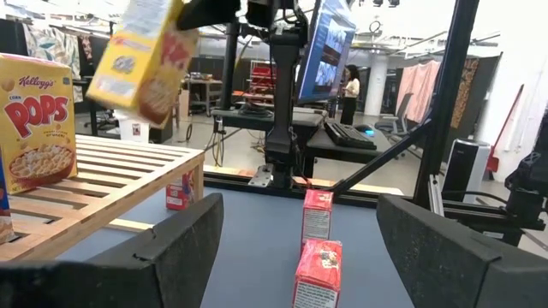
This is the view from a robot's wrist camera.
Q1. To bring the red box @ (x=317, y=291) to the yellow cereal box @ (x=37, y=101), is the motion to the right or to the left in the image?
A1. left

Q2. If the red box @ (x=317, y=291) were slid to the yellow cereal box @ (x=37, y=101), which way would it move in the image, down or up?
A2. up

